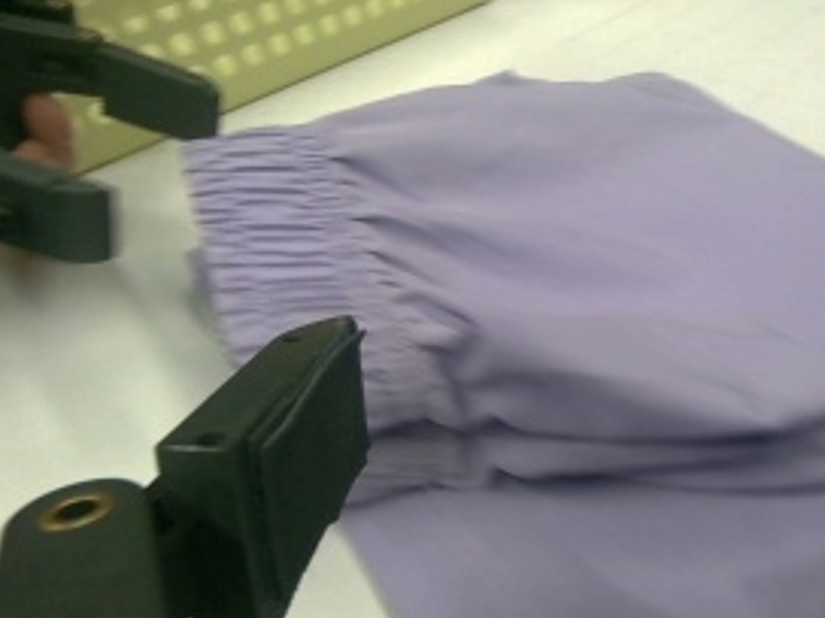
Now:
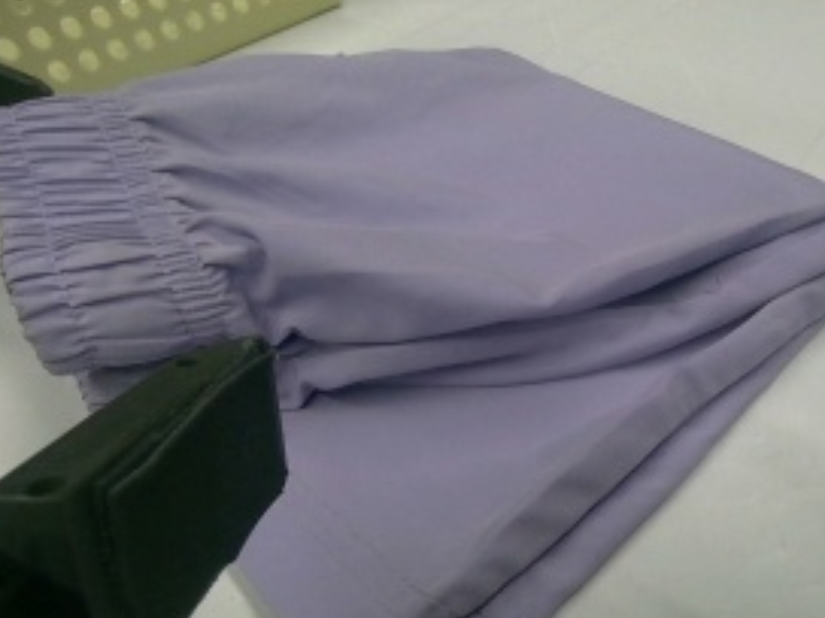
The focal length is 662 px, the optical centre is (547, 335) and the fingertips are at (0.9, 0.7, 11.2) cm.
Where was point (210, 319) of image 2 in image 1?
[412, 397]
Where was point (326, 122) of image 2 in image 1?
[513, 165]
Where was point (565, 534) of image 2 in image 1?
out of view
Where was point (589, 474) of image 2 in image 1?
out of view
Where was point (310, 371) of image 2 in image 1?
[502, 454]
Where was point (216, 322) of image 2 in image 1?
[418, 400]
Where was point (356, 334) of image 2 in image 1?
[561, 429]
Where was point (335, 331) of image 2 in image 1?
[539, 422]
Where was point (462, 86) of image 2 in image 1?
[647, 127]
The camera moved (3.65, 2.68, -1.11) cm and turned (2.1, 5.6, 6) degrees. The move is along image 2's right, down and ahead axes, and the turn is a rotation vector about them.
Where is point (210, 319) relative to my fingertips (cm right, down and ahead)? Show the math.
In image 1: (412, 397)
Lens distortion: small
Corrected for the turn = (412, 397) rotated by (-2.1, -5.6, -6) degrees = (351, 441)
Disparity in x = 351 − 210 = 141 px
Pixels from centre = 351 − 547 = -196 px
Depth = (focal length × move right − pixels from centre × move ahead) / disparity = (662 × 3.65 − (-196) × (-1.11)) / 141 = (2416.3 − 217.56) / 141 = 2198.74 / 141 = 15.6 cm
Right of the camera = (x − centre x) × depth / focal length = (210 − 547) × 15.6 / 662 = -7.9 cm
Down from the camera = (y − centre y) × depth / focal length = (319 − 335) × 15.6 / 662 = -0.4 cm
Offset = (right, down, depth) − fingertips = (-7.9, -0.4, 15.6) − (0.9, 0.7, 11.2) = (-8.8, -1.1, 4.4) cm
Between the fingers? no
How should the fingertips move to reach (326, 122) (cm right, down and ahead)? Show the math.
In image 1: (513, 165)
Lens distortion: small
Corrected for the turn = (513, 165) rotated by (-2.1, -5.6, -6) degrees = (432, 197)
Disparity in x = 432 − 326 = 106 px
Pixels from centre = 432 − 547 = -115 px
Depth = (focal length × move right − pixels from centre × move ahead) / disparity = (662 × 3.65 − (-115) × (-1.11)) / 106 = (2416.3 − 127.65) / 106 = 2288.65 / 106 = 21.6 cm
Right of the camera = (x − centre x) × depth / focal length = (326 − 547) × 21.6 / 662 = -7.2 cm
Down from the camera = (y − centre y) × depth / focal length = (122 − 335) × 21.6 / 662 = -6.9 cm
Offset = (right, down, depth) − fingertips = (-7.2, -6.9, 21.6) − (0.9, 0.7, 11.2) = (-8.1, -7.6, 10.4) cm
Between the fingers? no
